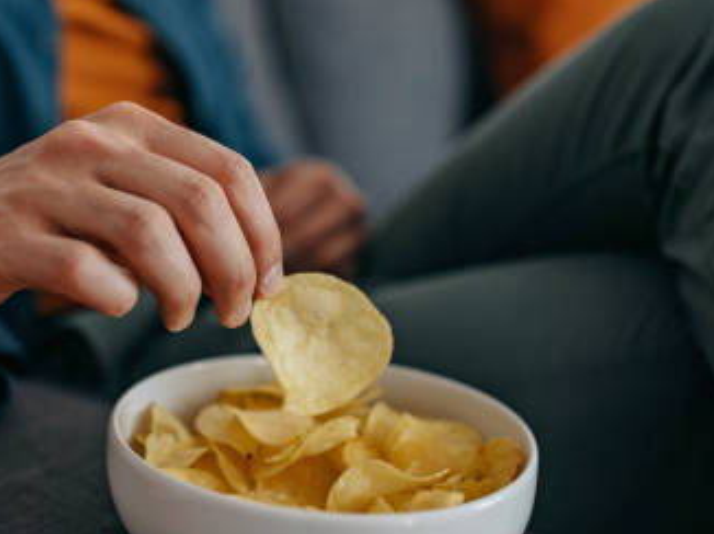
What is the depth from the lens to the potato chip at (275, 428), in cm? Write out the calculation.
Opposite edges: (234, 419), (313, 421)
Real span across the view: about 4.0 cm
Span in pixels = sqrt((313 - 234)^2 + (421 - 419)^2) = 79 px
Focal length: about 1040 px
Distance from the camera = focal length * real span / span in pixels = 1040 * 4.0 / 79 = 52.7 cm
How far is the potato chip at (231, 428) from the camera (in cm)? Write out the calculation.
Opposite edges: (193, 425), (260, 446)
Real span across the view: about 3.7 cm
Span in pixels = sqrt((260 - 193)^2 + (446 - 425)^2) = 70 px
Distance from the camera = focal length * real span / span in pixels = 1040 * 3.7 / 70 = 55.0 cm
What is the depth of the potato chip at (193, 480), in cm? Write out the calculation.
Opposite edges: (165, 469), (233, 493)
Real span across the view: about 3.5 cm
Span in pixels = sqrt((233 - 165)^2 + (493 - 469)^2) = 72 px
Distance from the camera = focal length * real span / span in pixels = 1040 * 3.5 / 72 = 50.6 cm
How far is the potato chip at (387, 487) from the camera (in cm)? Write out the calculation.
Opposite edges: (328, 491), (444, 491)
Real span across the view: about 5.5 cm
Span in pixels = 444 - 328 = 116 px
Distance from the camera = focal length * real span / span in pixels = 1040 * 5.5 / 116 = 49.3 cm
